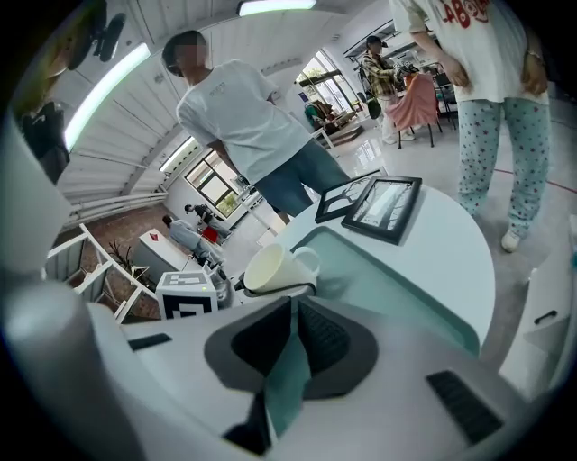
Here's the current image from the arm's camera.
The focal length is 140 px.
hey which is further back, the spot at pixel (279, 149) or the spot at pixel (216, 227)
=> The spot at pixel (216, 227)
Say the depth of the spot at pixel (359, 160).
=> 6.4 feet
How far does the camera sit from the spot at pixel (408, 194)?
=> 0.7 feet
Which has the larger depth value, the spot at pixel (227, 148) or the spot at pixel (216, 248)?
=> The spot at pixel (216, 248)
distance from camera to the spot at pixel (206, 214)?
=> 11.2 feet
